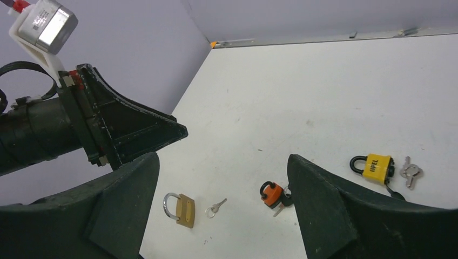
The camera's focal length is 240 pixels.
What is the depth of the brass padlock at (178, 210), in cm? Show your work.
Real size ≈ 6.5 cm
Endpoints: (177, 223), (180, 193)
Size in the image = sqrt((180 - 177)^2 + (223 - 193)^2) = 30 px
Depth = focal length * real size / size in the image = 240 * 6.5 / 30 = 52.0 cm
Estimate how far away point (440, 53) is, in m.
0.469
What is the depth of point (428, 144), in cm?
39.8
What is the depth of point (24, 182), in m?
0.585
